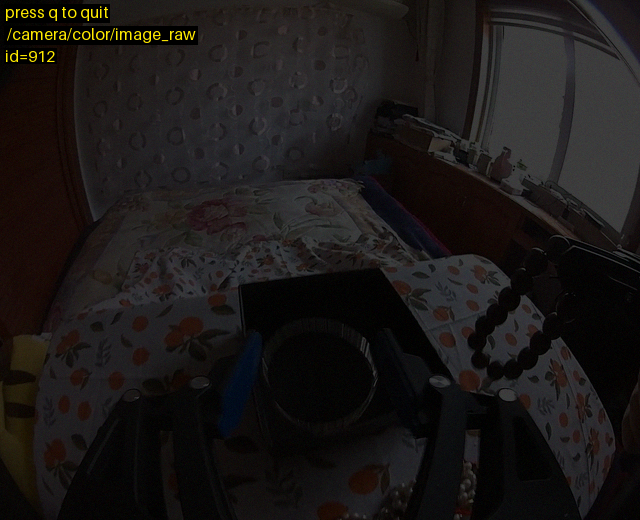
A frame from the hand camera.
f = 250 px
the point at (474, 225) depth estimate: 120.5 centimeters
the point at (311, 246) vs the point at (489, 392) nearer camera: The point at (489, 392)
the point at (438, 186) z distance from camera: 139.8 centimeters
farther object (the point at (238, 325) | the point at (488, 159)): The point at (488, 159)
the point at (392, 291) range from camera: 20.5 centimeters
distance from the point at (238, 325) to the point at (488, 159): 173.9 centimeters
